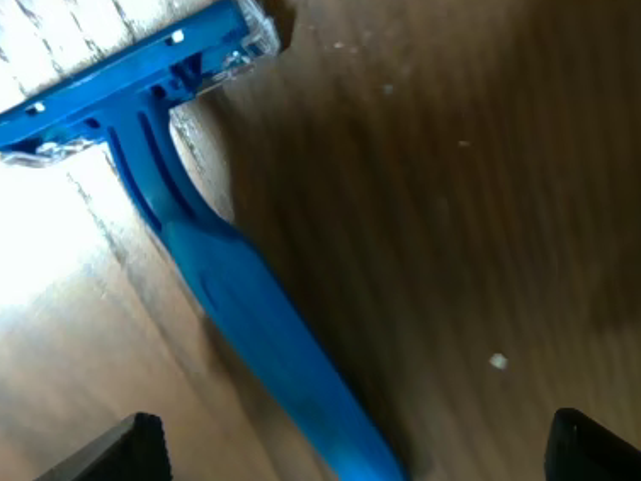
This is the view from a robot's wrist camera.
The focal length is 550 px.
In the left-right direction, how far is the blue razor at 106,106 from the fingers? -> My estimate is 31 mm to the left.
